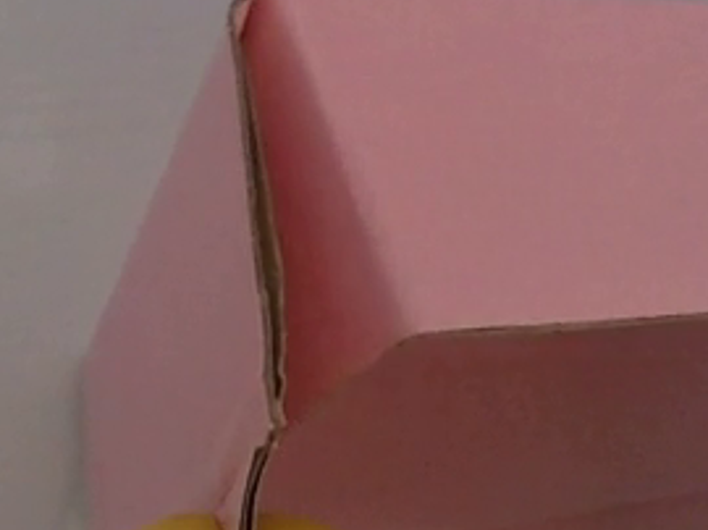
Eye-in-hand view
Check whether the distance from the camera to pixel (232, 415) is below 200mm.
yes
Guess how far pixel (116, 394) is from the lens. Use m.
around 0.144m
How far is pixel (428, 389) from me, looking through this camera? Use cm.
around 19.7cm
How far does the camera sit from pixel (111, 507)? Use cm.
around 14.9cm
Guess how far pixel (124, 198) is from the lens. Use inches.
around 7.4in
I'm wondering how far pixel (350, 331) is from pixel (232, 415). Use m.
around 0.019m
